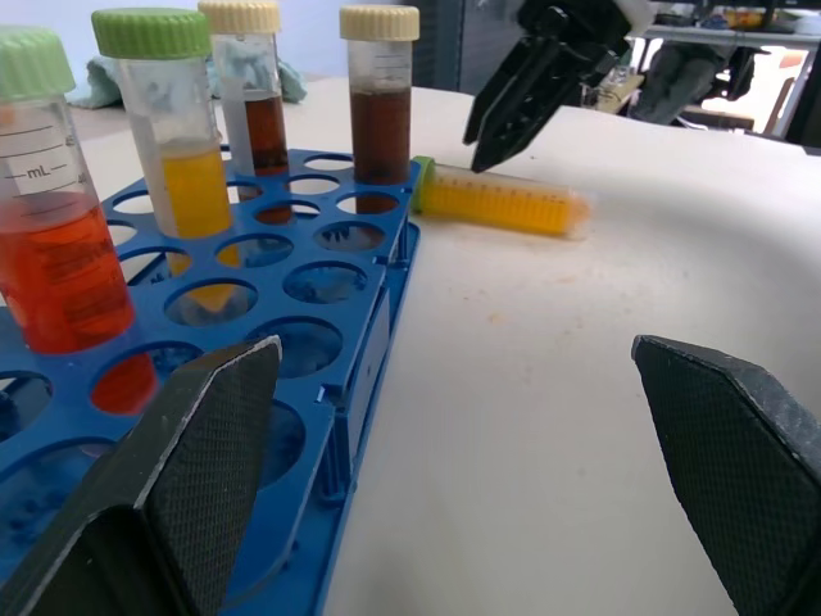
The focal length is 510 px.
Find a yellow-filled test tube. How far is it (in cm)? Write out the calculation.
Position in the image: (491, 199)
Edge pixels: (493, 225), (504, 175)
Apparent size = sqrt((504 - 493)^2 + (225 - 175)^2) = 51 px
Physical size ≈ 3.2 cm
Distance from the camera = focal length * physical size / apparent size = 510 * 3.2 / 51 = 32.0 cm
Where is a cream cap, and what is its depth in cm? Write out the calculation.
Position in the image: (363, 22)
Edge pixels: (340, 23), (418, 23)
Apparent size = 418 - 340 = 78 px
Physical size ≈ 3.4 cm
Distance from the camera = focal length * physical size / apparent size = 510 * 3.4 / 78 = 22.2 cm
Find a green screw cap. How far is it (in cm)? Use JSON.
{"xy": [130, 32], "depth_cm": 15.2}
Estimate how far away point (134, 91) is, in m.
0.164
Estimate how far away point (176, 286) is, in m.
0.168
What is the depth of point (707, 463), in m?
0.077
